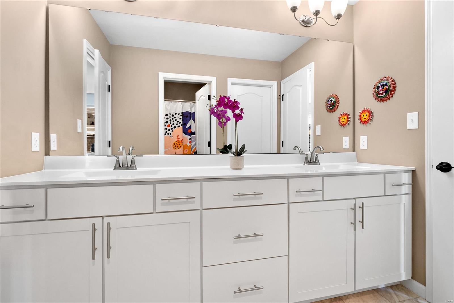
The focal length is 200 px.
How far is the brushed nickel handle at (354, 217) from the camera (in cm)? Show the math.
Edge pixels: (353, 203), (353, 230)
Actual span ≈ 17.9 cm
Span in pixels = 230 - 203 = 27 px
Distance from the camera = focal length · actual span / span in pixels = 200 · 17.9 / 27 = 132.6 cm
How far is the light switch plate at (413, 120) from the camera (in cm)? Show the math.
Edge pixels: (412, 112), (412, 129)
Actual span ≈ 12.1 cm
Span in pixels = 129 - 112 = 17 px
Distance from the camera = focal length · actual span / span in pixels = 200 · 12.1 / 17 = 142.4 cm
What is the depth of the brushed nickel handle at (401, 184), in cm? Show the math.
Edge pixels: (392, 185), (412, 184)
Actual span ≈ 14.2 cm
Span in pixels = √((412 - 392)² + (185 - 184)²) = 20 px
Distance from the camera = focal length · actual span / span in pixels = 200 · 14.2 / 20 = 142.0 cm
